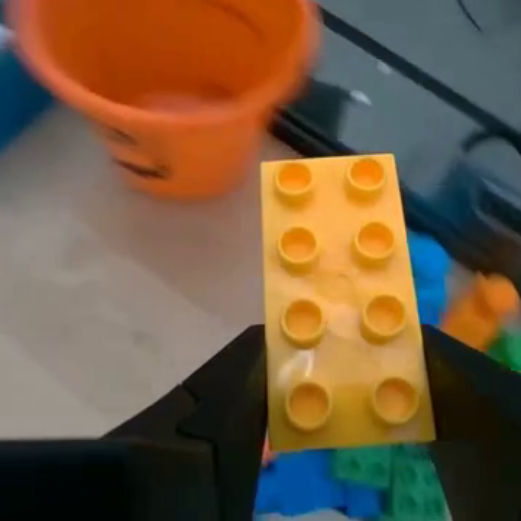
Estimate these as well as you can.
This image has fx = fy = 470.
The distance from the camera to the yellow brick seen at (343,297) is 9.8 centimetres.
For the yellow brick seen at (343,297), the width is 3.2 centimetres.
The length of the yellow brick seen at (343,297) is about 6.3 centimetres.
